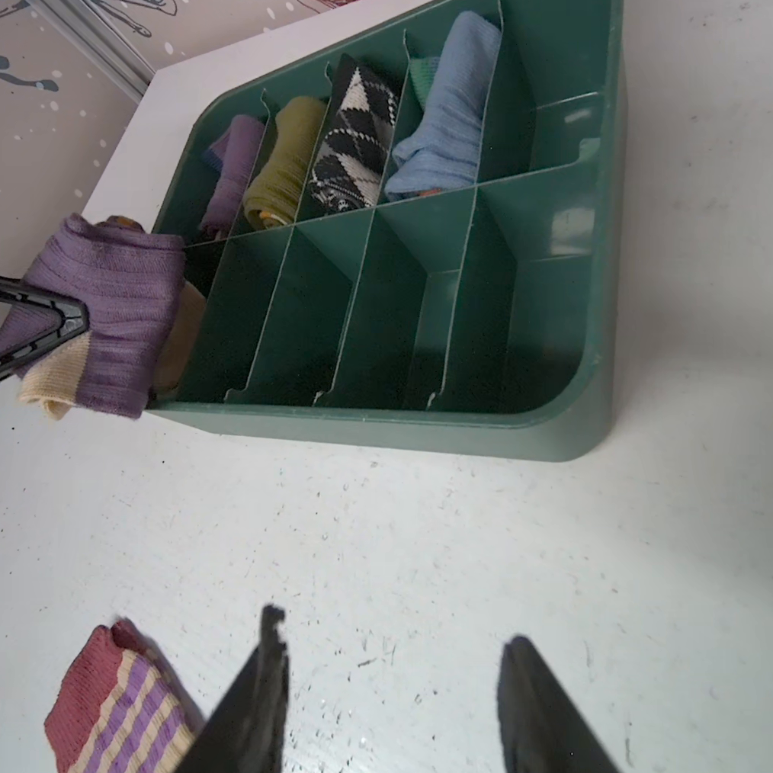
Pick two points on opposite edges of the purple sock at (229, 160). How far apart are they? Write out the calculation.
Physical size ~ 8.6 cm
Opposite edges: (208, 236), (243, 115)
Apparent size = sqrt((243 - 208)**2 + (236 - 115)**2) = 126 px
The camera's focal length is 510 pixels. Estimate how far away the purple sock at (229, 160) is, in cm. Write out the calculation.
Distance = focal length * physical size / apparent size = 510 * 8.6 / 126 = 34.8 cm
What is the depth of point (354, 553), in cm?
28.4
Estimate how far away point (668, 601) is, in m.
0.205
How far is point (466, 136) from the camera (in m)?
0.262
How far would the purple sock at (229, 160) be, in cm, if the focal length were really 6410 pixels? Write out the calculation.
Distance = focal length * physical size / apparent size = 6410 * 8.6 / 126 = 437.5 cm
